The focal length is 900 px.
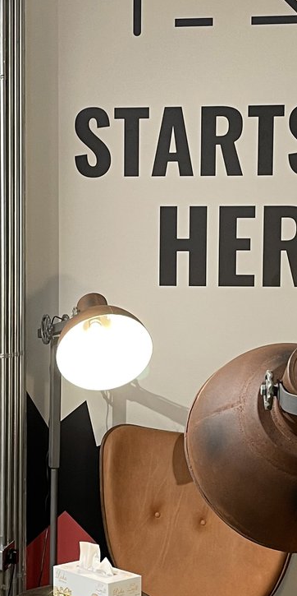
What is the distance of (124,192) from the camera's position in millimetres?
3911

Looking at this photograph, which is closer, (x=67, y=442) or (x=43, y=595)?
(x=43, y=595)

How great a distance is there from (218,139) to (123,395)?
1169 millimetres

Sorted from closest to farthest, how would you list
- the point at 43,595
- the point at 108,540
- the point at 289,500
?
the point at 289,500 → the point at 43,595 → the point at 108,540

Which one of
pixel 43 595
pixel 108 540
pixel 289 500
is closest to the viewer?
pixel 289 500

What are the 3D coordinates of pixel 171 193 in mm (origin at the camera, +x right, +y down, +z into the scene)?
(100, -446, 3886)

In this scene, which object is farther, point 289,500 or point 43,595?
point 43,595

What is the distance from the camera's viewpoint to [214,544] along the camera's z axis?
136 inches

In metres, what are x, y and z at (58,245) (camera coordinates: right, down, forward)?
(-0.39, -0.23, 3.96)

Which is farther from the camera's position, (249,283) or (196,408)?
(249,283)

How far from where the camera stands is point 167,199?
3.89 m

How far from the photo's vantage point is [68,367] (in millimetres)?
3039

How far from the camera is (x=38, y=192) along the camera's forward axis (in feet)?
12.7

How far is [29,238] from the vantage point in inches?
150

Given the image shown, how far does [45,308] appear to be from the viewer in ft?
12.9

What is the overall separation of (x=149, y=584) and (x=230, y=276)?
130 cm

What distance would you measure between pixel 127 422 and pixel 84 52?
5.28 ft

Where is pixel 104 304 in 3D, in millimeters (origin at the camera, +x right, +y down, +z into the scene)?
(-157, 24, 3242)

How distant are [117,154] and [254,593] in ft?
6.17

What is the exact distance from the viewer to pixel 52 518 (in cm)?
358

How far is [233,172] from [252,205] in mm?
161

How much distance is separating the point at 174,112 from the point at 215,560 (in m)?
1.85

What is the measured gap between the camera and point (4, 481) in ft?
11.3
